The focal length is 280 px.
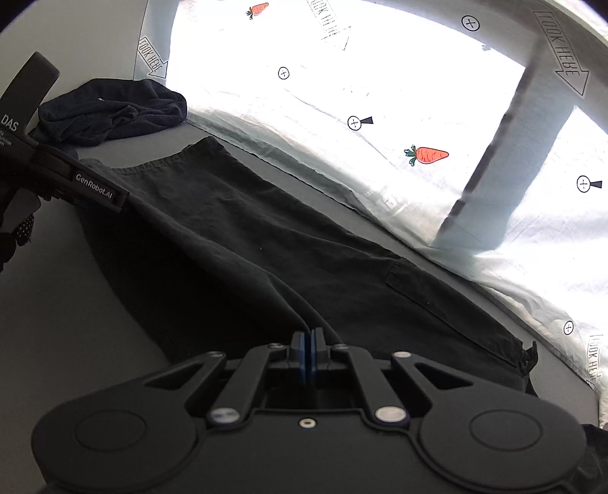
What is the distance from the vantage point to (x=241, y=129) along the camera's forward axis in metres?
0.566

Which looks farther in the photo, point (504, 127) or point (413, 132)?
point (413, 132)

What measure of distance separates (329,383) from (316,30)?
585 mm

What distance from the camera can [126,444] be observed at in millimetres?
38

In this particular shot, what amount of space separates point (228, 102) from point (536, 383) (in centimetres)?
80.5

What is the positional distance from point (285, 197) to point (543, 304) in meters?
0.501

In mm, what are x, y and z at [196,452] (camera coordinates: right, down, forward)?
(-22, 37, 41)

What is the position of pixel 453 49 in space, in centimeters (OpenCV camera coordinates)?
(23.1, -34.1, 31.6)

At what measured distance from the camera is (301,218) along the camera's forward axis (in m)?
0.354

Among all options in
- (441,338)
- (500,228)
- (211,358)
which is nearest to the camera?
(211,358)

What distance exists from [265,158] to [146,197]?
0.307 metres

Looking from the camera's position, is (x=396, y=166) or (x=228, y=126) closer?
(x=396, y=166)

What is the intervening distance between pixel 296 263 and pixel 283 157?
334mm

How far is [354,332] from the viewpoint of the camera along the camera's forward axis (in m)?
0.239

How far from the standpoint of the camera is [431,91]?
0.372m

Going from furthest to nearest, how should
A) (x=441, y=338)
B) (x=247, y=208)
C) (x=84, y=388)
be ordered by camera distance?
(x=247, y=208) > (x=441, y=338) > (x=84, y=388)

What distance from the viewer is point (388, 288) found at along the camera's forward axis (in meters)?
0.281

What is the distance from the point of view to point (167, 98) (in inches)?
20.46

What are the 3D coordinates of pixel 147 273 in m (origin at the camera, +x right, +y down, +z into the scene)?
(-0.141, 0.012, 0.215)

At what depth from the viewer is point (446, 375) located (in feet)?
0.240

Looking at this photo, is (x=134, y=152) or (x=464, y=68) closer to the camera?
(x=464, y=68)

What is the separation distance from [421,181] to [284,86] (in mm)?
336

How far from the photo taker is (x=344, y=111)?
46.9 centimetres
